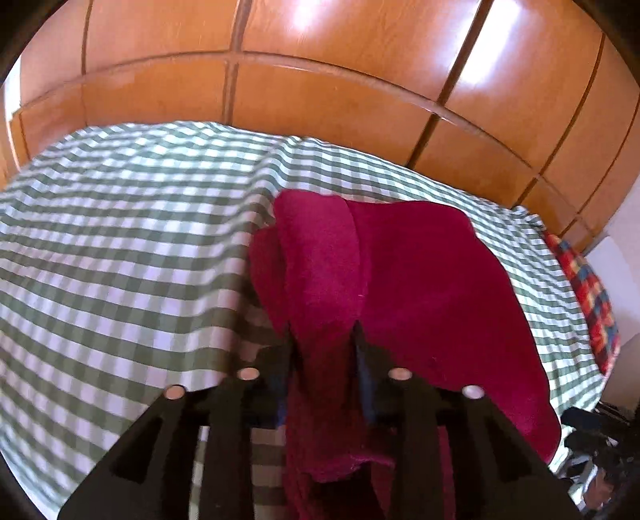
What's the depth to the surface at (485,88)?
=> Roughly 305 mm.
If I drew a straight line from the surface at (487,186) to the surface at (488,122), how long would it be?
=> Roughly 178 mm.
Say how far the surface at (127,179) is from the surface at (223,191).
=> Roughly 143 mm.
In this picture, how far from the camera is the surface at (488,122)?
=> Roughly 363 mm.
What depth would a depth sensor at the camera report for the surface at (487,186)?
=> Roughly 493 mm.
